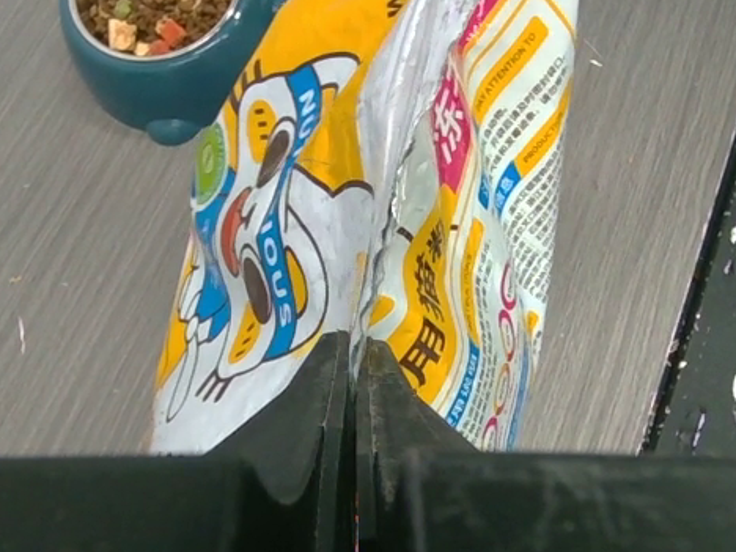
[request] From the camera, how far is the bag located at (299,198)?
A. 5.3 centimeters B. 8.1 centimeters C. 18.7 centimeters D. 12.3 centimeters
[reply] C.
[request] If I wanted my jaws lined up with the teal bowl located at (165,98), how far would I slide sideways?
A. right by 12.5 centimeters B. left by 12.5 centimeters
[reply] B.
[request] Where's the bag located at (299,198) relative to the claw, left or right?
A. right B. left
[reply] B.
[request] Forward distance along the tool axis, fingertips to the teal bowl located at (165,98)?
A. 12.5 centimeters B. 45.3 centimeters C. 29.5 centimeters D. 19.2 centimeters
[reply] C.
